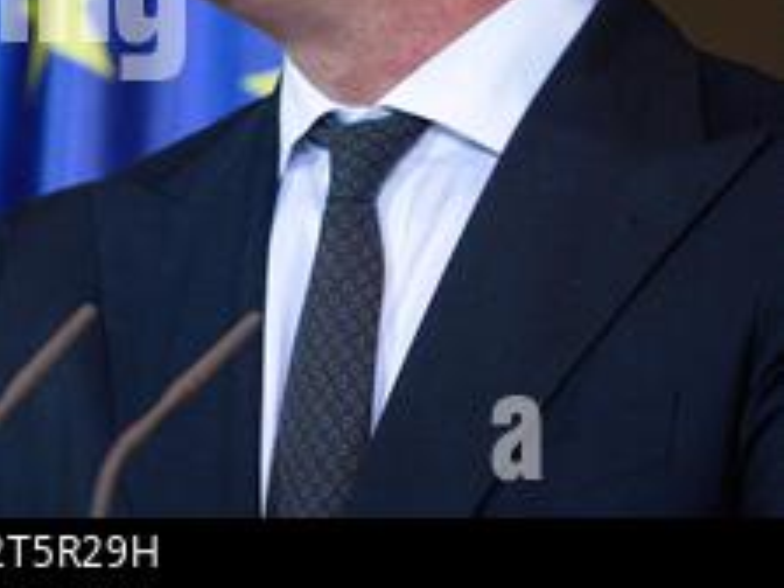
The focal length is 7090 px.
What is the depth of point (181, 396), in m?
2.65
